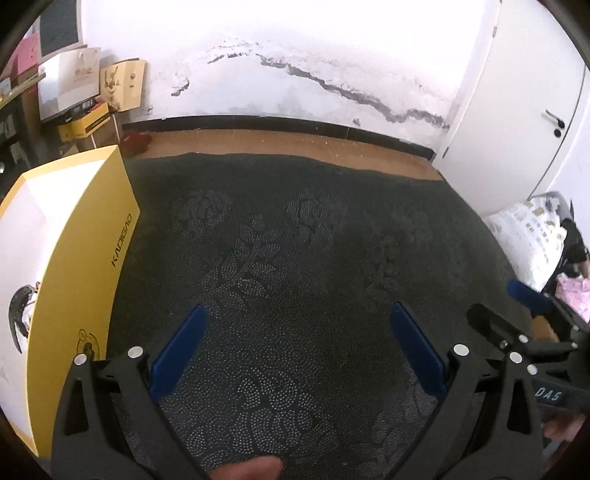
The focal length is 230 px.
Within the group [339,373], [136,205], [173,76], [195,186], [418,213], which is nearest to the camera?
[339,373]

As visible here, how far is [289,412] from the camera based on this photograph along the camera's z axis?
6.01 inches

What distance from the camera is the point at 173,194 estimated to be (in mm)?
292

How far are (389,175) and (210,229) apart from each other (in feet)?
1.161

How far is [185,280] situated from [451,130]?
194.3cm

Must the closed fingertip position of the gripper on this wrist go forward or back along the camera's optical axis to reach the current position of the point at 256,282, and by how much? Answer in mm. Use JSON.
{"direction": "forward", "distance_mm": 100}

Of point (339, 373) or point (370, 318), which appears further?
point (370, 318)

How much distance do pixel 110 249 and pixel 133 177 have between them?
189mm

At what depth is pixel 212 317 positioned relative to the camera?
199 mm

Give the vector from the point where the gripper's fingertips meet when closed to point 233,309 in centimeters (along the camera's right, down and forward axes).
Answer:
(-6.0, 3.4, 7.7)

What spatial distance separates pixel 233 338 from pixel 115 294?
0.144 meters

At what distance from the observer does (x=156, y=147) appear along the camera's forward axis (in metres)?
1.154

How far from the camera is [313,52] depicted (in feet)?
3.352

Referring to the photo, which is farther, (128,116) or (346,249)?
(128,116)

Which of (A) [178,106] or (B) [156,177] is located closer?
(B) [156,177]

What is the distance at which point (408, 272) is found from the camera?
10.61 inches

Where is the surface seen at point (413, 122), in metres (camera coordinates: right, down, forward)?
(0.905, -0.892, 1.394)

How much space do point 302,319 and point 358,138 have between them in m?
1.591

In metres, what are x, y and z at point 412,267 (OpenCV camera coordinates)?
(0.159, 0.038, 0.276)

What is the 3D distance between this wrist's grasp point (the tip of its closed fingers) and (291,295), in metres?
0.100

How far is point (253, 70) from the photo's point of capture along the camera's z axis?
3.559 feet

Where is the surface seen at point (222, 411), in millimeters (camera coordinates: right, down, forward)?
(-62, 146, 143)

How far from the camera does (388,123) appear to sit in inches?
55.77

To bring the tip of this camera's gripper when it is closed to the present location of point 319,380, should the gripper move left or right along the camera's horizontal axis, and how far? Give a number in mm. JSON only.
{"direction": "right", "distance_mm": 22}

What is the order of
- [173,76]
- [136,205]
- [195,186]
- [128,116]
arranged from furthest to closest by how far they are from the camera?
1. [128,116]
2. [173,76]
3. [195,186]
4. [136,205]

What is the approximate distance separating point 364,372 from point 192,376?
16.1 cm

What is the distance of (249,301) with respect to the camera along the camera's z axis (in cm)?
21.6
